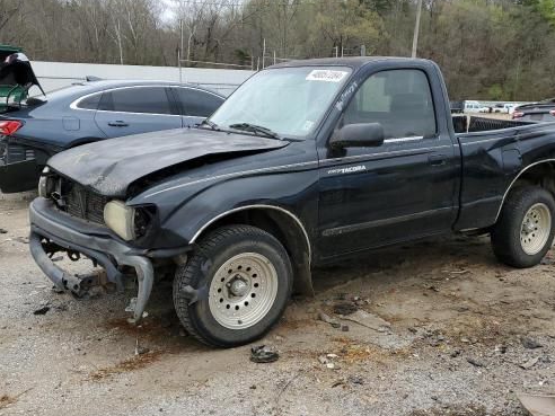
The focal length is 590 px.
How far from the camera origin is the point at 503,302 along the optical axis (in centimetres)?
493

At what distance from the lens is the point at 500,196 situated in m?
5.38

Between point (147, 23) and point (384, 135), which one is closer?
point (384, 135)

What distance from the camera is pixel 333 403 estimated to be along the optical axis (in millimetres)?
3323

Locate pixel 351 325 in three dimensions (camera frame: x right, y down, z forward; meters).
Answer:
(0.56, 0.89, 4.45)

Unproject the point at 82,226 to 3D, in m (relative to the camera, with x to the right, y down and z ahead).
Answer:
(-1.33, 0.13, 4.13)

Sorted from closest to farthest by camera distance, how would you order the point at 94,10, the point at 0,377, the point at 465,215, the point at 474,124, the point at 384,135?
1. the point at 0,377
2. the point at 384,135
3. the point at 465,215
4. the point at 474,124
5. the point at 94,10

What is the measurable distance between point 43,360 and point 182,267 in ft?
3.64

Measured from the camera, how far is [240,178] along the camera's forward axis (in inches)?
152

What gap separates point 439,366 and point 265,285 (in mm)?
1274

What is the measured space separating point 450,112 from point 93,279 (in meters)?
3.23

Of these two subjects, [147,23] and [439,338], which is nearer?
[439,338]

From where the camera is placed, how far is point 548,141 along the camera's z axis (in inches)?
223

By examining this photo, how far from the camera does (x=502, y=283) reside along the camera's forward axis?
17.7 ft

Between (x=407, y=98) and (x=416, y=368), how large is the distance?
87.8 inches

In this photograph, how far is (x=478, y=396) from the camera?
11.2ft

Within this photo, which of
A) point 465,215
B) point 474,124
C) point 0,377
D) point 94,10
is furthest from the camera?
point 94,10

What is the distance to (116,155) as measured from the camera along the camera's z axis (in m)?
4.20

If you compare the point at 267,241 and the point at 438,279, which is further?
the point at 438,279

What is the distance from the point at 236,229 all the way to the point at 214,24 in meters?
67.7

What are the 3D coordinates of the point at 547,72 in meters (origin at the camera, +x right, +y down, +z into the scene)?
(35.61, -17.85, 77.28)

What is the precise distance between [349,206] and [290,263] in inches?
24.6

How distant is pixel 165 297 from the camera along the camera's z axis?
16.0 ft
